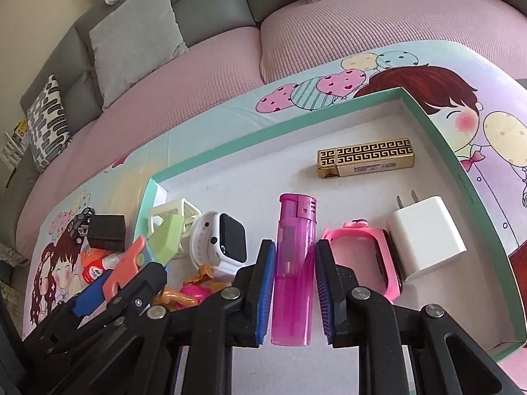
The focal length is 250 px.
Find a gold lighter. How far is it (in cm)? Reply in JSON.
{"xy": [365, 159], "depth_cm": 19.0}
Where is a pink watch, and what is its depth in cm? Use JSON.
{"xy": [367, 260], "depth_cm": 15.8}
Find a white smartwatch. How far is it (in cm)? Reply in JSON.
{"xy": [224, 244], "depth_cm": 16.9}
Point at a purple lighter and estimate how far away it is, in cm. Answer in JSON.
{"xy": [294, 272], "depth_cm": 11.3}
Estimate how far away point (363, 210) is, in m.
0.181
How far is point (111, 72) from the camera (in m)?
0.633
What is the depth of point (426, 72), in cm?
24.1
